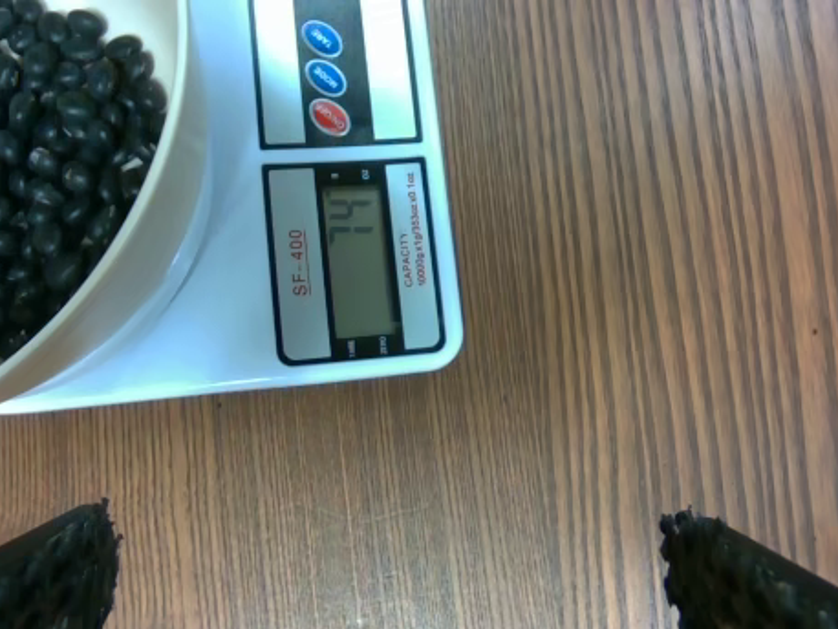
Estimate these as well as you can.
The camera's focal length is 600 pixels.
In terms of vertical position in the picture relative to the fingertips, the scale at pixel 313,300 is further up.
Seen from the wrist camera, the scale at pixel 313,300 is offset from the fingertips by 3.1 cm to the left.
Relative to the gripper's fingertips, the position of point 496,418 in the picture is higher.
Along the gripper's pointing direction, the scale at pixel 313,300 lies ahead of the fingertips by 11.2 cm.
